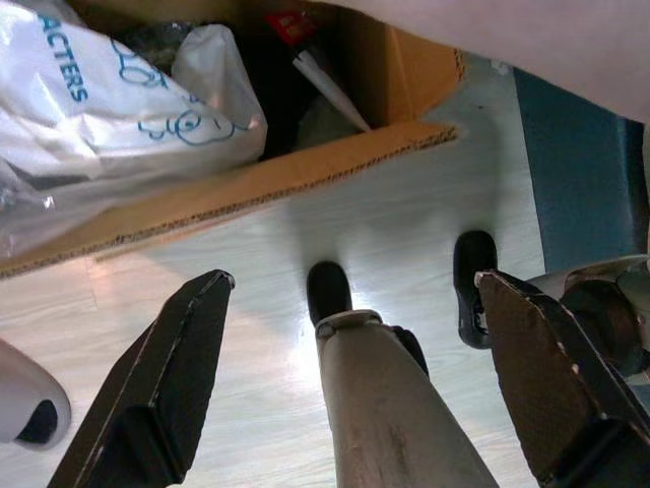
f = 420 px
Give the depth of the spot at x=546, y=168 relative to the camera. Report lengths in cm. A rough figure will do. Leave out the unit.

62

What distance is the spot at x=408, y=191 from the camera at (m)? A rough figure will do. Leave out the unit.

0.62

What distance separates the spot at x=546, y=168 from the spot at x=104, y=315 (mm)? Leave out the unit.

696

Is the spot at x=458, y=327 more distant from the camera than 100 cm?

no

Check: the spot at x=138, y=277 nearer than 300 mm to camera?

no

